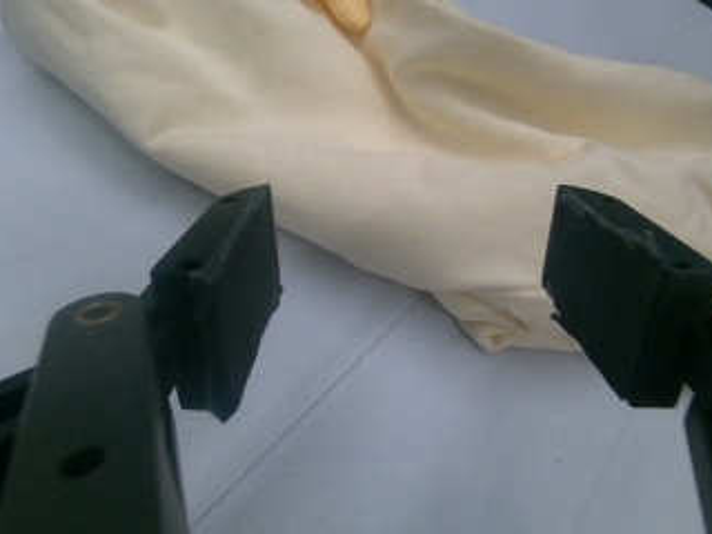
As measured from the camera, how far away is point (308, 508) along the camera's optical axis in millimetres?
143

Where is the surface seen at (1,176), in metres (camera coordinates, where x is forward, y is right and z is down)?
(0.178, -0.127, -0.032)

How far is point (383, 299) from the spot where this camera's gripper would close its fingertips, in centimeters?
8.2

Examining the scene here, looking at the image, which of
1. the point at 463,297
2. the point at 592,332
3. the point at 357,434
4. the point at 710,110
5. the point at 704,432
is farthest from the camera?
the point at 710,110

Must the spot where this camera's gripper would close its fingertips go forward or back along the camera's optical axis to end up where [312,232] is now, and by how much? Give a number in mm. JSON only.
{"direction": "forward", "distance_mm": 70}

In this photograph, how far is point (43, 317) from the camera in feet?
0.512

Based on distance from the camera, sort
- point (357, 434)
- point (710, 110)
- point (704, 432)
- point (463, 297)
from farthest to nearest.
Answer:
1. point (710, 110)
2. point (463, 297)
3. point (357, 434)
4. point (704, 432)

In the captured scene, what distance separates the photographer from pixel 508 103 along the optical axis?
0.221 metres

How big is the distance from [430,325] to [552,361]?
5.2cm

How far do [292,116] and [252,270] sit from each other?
0.124m

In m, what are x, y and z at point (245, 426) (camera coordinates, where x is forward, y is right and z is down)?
(0.152, -0.034, 0.050)

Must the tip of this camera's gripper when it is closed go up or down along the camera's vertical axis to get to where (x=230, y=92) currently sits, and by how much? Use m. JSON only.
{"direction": "up", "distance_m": 0.065}

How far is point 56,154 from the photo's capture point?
18.8cm

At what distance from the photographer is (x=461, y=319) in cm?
18.4

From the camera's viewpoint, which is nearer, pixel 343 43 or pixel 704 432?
pixel 704 432

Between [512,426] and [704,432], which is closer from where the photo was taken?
[704,432]

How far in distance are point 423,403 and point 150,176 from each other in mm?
135

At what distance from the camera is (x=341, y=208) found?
0.560ft

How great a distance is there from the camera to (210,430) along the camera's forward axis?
14.9 centimetres

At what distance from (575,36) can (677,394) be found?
322 mm

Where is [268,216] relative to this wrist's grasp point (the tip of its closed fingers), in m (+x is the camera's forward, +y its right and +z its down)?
(0.001, -0.030, -0.007)

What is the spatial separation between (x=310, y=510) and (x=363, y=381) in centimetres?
4.4

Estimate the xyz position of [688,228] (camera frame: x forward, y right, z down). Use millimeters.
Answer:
(192, 138, -16)

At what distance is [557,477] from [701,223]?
123mm

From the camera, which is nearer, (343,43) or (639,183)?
(639,183)

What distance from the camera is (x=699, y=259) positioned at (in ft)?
0.250

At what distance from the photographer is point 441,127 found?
0.715ft
